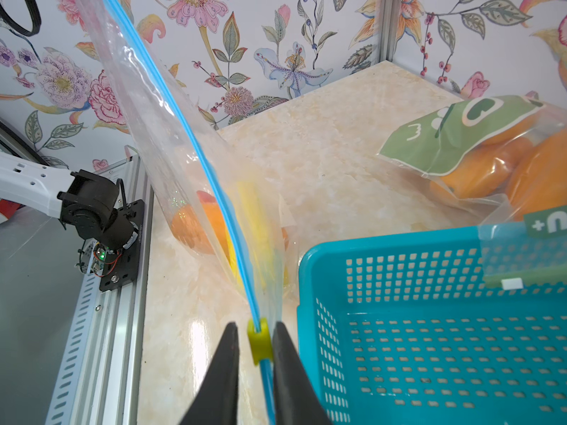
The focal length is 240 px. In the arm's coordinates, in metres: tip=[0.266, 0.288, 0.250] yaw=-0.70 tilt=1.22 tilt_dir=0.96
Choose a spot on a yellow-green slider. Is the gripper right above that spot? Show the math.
Yellow-green slider: at (259, 346)
Going straight down, the gripper lands at: (260, 339)
Offset right in the picture ≈ 0.002 m
Offset up in the picture ≈ -0.005 m
Picture right, in the arm's axes = (cos(yaw), sin(yaw)) = (cos(-0.70), sin(-0.70)) = (0.765, -0.644)
Picture up, in the arm's axes = (-sin(yaw), cos(yaw)) = (0.644, 0.765)
Move = offset right × picture right + offset up × picture up = 0.002 × (0.765, -0.644) + (-0.005) × (0.644, 0.765) = (-0.002, -0.005) m
Target = tip + move = (0.266, 0.288) + (-0.002, -0.005) = (0.264, 0.283) m
Distance to move = √((-0.002)² + (-0.005)²) = 0.005 m
Lined up (within 0.02 m)? 0.005 < 0.02, so yes
